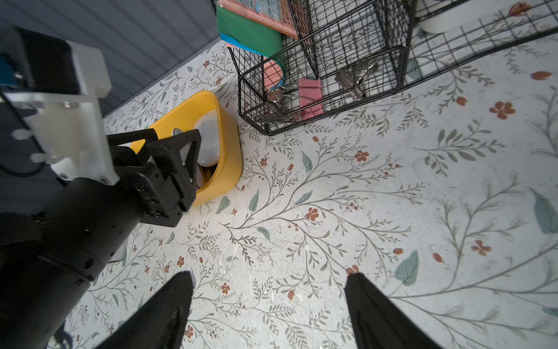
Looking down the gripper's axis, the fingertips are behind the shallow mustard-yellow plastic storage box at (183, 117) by eleven inches.
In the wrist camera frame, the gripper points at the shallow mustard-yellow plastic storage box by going up.
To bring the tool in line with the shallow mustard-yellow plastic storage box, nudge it left.
